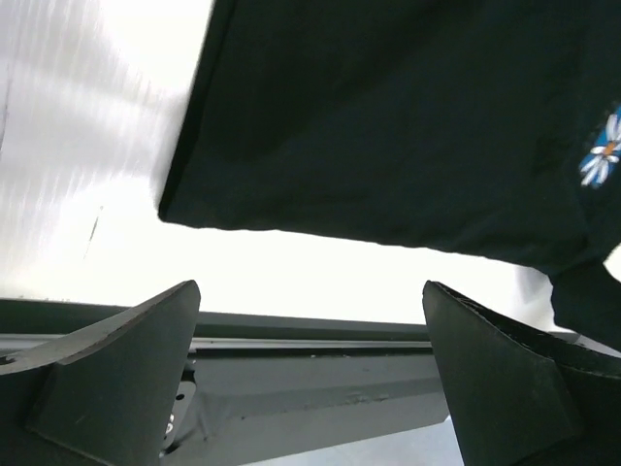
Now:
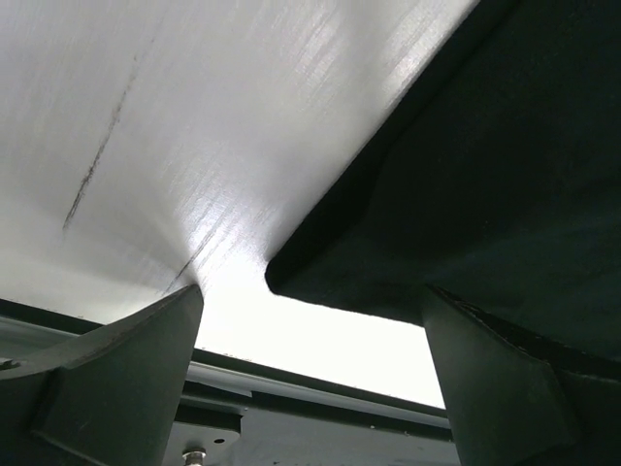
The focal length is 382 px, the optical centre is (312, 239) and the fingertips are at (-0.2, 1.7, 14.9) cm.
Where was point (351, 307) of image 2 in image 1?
[232, 225]
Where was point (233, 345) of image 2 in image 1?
[151, 285]
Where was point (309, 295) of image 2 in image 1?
[190, 219]
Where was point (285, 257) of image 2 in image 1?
[167, 191]
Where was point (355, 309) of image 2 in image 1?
[236, 226]
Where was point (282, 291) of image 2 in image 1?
[169, 218]
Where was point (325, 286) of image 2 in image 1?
[198, 209]
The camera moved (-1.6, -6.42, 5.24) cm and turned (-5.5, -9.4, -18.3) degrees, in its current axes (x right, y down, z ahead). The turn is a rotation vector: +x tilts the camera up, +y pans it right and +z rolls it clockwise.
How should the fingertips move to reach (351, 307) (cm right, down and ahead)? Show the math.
Match in image 1: (232, 225)
Lens distortion: small
Corrected for the turn = (232, 225) rotated by (5.5, 9.4, 18.3) degrees = (308, 175)
Disparity in y = 175 − 307 = -132 px
Pixels from centre = 175 − 239 = -64 px
Depth = (focal length × move down − pixels from centre × move ahead) / disparity = (382 × (-6.42) − (-64) × 5.24) / (-132) = (-2452.44 − (-335.36)) / (-132) = -2117.08 / (-132) = 16.0 cm
Right of the camera = (x − centre x) × depth / focal length = (351 − 312) × 16.0 / 382 = 1.6 cm
Down from the camera = (y − centre y) × depth / focal length = (307 − 239) × 16.0 / 382 = 2.8 cm
From the fingertips = (right, down, depth) − fingertips = (1.6, 2.8, 16.0) − (-0.2, 1.7, 14.9) = (1.8, 1.1, 1.1) cm
Is that point where the fingertips would close? maybe
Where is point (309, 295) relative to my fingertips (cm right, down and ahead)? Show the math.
Match in image 1: (190, 219)
Lens distortion: small
Corrected for the turn = (190, 219) rotated by (5.5, 9.4, 18.3) degrees = (272, 157)
Disparity in y = 157 − 295 = -138 px
Pixels from centre = 157 − 239 = -82 px
Depth = (focal length × move down − pixels from centre × move ahead) / disparity = (382 × (-6.42) − (-82) × 5.24) / (-138) = (-2452.44 − (-429.68)) / (-138) = -2022.76 / (-138) = 14.7 cm
Right of the camera = (x − centre x) × depth / focal length = (309 − 312) × 14.7 / 382 = -0.1 cm
Down from the camera = (y − centre y) × depth / focal length = (295 − 239) × 14.7 / 382 = 2.2 cm
From the fingertips = (right, down, depth) − fingertips = (-0.1, 2.2, 14.7) − (-0.2, 1.7, 14.9) = (0.1, 0.5, -0.2) cm
Is that point where the fingertips would close? yes
